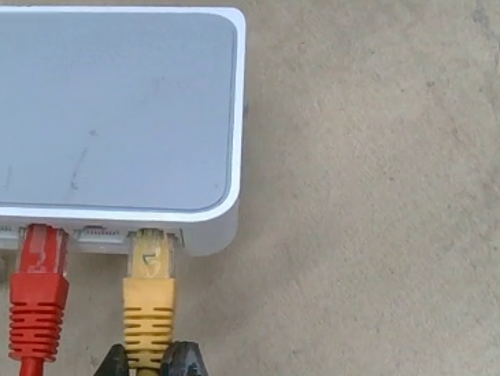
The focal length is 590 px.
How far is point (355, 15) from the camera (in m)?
0.227
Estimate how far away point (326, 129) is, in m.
0.216
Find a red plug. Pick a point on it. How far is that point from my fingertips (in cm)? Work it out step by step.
Where the fingertips would meet: at (158, 353), depth: about 14.8 cm
Red plug: at (37, 279), depth: about 14.6 cm
Forward = object depth - fingertip depth = 14.6 - 14.8 = -0.2 cm
Right of the fingertips: about -3.0 cm
Down from the fingertips: about -1.9 cm
Straight-line distance = sqrt(forward^2 + right^2 + down^2) = sqrt((-0.2)^2 + (-3.0)^2 + (-1.9)^2) = 3.6 cm
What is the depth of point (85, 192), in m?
0.145
